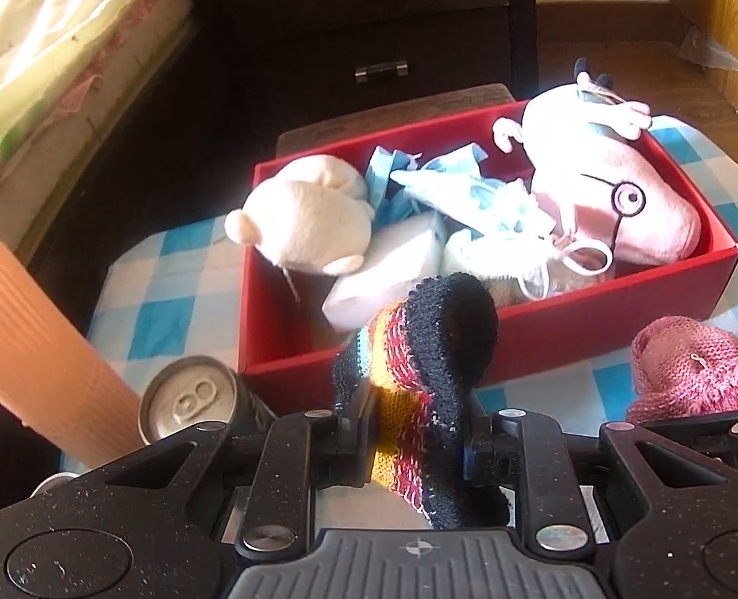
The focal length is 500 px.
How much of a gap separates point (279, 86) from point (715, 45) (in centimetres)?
92.7

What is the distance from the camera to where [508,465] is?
0.316ft

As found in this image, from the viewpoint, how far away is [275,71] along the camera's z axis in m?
0.793

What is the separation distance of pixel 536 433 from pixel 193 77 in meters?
0.773

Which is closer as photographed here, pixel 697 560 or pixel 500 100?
pixel 697 560

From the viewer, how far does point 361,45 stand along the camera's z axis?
75.0 cm

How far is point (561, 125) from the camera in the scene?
294 millimetres

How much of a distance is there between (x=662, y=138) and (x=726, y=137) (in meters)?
0.577

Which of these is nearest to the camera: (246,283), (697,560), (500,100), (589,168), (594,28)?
(697,560)

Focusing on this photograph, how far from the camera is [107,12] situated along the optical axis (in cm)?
46.6

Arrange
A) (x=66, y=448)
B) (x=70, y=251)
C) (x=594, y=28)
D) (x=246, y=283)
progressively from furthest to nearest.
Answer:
(x=594, y=28) > (x=70, y=251) > (x=246, y=283) > (x=66, y=448)

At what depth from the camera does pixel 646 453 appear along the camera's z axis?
8.4cm

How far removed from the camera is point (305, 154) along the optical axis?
0.358m

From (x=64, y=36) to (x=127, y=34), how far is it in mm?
116

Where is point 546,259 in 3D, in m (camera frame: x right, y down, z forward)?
(0.096, -0.022, 0.258)

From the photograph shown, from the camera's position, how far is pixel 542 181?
28.1 centimetres

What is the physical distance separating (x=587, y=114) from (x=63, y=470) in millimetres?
454

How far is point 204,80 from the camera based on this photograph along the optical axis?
2.393ft

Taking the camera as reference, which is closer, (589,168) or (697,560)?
(697,560)

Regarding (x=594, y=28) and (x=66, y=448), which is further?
(x=594, y=28)

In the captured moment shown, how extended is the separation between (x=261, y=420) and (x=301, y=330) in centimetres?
9.7

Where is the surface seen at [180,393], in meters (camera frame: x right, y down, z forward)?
(-0.089, 0.045, 0.221)

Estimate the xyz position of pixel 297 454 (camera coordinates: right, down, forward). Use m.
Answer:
(-0.013, 0.028, 0.086)
